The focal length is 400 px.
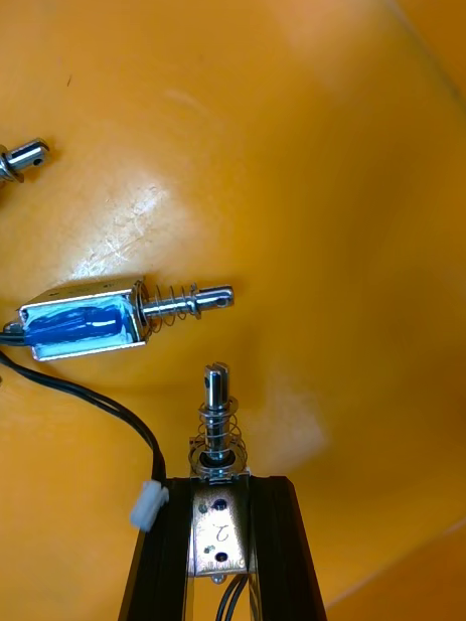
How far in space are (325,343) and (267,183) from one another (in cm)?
4.7

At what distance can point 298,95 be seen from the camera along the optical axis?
96mm

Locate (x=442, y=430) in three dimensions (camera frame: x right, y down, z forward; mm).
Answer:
(64, 37, 122)

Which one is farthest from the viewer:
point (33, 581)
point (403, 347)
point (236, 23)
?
point (33, 581)

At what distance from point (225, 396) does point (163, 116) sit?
7.1 cm

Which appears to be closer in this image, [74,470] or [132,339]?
[132,339]

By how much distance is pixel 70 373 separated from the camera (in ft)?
0.386

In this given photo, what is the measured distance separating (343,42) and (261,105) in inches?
0.93

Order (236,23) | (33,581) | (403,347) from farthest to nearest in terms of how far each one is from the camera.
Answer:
(33,581), (403,347), (236,23)

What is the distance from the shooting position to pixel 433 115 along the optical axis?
3.80 inches

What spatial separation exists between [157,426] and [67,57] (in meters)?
0.103

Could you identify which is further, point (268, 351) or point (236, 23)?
point (268, 351)

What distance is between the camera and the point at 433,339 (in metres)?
0.114

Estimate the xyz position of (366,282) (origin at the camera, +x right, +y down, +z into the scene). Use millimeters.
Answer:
(37, -8, 109)

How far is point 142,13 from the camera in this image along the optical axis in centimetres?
9.1

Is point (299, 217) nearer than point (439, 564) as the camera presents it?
Yes

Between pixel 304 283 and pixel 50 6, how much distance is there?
0.303ft

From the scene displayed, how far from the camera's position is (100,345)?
0.326 feet

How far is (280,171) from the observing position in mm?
101

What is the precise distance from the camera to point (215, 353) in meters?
0.115

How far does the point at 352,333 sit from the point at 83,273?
78 mm

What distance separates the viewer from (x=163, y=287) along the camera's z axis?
0.109m

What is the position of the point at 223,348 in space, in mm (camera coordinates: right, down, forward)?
(-3, 11, 115)
